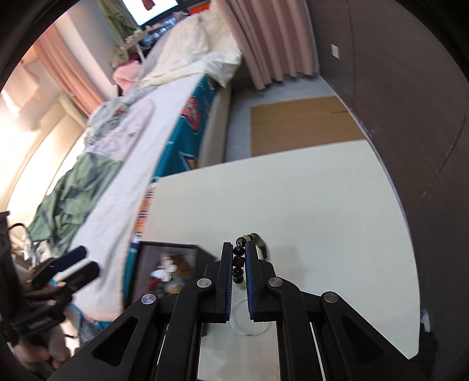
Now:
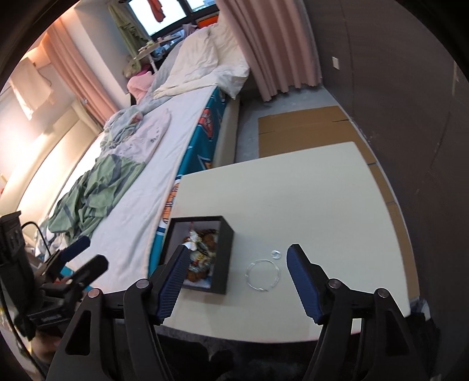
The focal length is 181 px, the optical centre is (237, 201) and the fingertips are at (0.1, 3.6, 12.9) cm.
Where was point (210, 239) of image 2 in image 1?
[185, 268]
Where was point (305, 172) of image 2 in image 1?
[303, 177]
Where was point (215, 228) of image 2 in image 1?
[190, 255]
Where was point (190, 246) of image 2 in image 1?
[162, 276]
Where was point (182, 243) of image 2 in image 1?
[153, 269]
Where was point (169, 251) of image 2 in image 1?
[140, 277]
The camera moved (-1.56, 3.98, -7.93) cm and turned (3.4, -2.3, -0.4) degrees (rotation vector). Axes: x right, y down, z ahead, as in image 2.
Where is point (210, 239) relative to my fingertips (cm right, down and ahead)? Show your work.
Same point in image 1: (185, 268)
Lens distortion: too large to triangulate
Depth by eye ≈ 30.6 cm
Right of the camera ≈ -4.7 cm
Down from the camera ≈ 6.5 cm
From the fingertips = (right, down, depth) − fingertips = (-4.7, 6.5, 30.6) − (0.1, 3.6, 12.9) = (-4.8, 2.9, 17.7) cm
Between the fingers? no
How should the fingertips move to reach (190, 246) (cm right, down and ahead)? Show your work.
Same point in image 1: (162, 276)
Lens distortion: too large to triangulate
Depth by eye ≈ 30.5 cm
Right of the camera ≈ -8.2 cm
Down from the camera ≈ 8.0 cm
From the fingertips = (right, down, depth) − fingertips = (-8.2, 8.0, 30.5) − (0.1, 3.6, 12.9) = (-8.3, 4.4, 17.6) cm
Between the fingers? no
